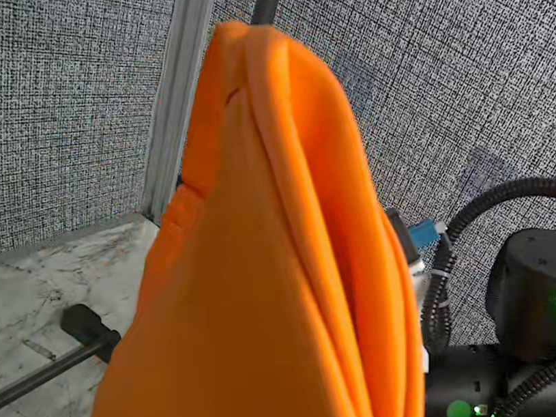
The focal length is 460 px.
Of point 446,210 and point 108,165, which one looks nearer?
point 446,210

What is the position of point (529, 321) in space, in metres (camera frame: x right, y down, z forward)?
(0.137, 0.057, 0.222)

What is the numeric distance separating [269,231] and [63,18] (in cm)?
64.5

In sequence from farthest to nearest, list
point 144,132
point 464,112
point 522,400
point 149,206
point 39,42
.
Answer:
1. point 149,206
2. point 144,132
3. point 39,42
4. point 464,112
5. point 522,400

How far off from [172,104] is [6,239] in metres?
0.300

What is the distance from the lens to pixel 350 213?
0.260 ft

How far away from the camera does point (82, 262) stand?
71.2 cm

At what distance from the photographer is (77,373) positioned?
1.820ft

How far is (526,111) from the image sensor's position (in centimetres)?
55.0

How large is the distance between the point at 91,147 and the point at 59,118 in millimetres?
68

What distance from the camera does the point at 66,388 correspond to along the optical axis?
536mm

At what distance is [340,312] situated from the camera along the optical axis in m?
0.068

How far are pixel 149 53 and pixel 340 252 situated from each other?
740 mm

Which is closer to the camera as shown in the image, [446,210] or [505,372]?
[505,372]

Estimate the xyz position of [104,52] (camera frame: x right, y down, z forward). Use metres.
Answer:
(-0.215, -0.184, 0.703)

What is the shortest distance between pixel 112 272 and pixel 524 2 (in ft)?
2.091

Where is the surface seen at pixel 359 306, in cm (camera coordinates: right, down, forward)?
(1.4, 1.5, 7.3)

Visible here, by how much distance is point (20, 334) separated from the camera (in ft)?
1.904

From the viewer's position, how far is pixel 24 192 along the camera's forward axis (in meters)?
0.698

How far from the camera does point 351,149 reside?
8.4 centimetres

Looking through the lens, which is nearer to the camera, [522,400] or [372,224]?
[372,224]

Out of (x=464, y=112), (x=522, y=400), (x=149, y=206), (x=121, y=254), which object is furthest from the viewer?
(x=149, y=206)

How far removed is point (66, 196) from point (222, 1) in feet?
1.150
